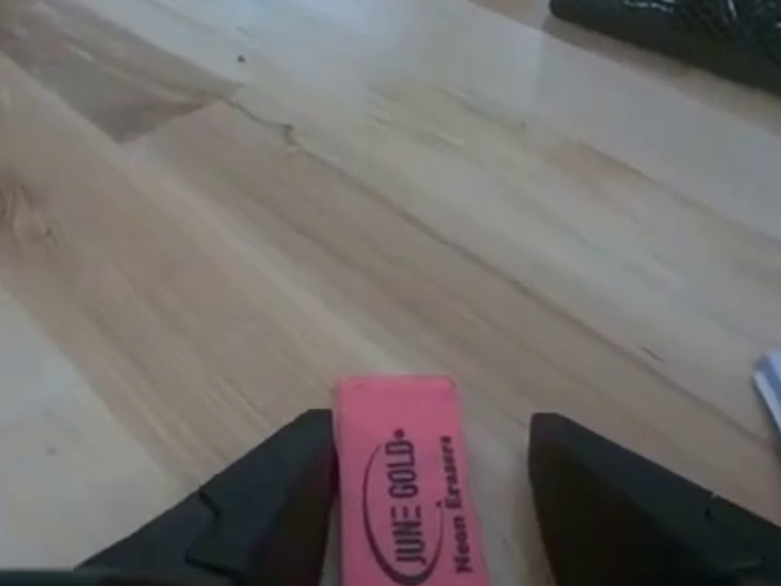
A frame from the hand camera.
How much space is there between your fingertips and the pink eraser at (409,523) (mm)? It's 30 mm.
